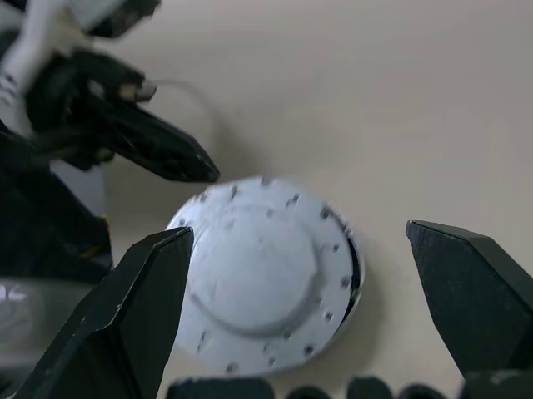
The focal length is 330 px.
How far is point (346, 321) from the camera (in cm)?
17.2
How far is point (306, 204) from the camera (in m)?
0.156
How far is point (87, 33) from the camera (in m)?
0.179
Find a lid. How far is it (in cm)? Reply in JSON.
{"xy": [271, 275], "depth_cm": 14.1}
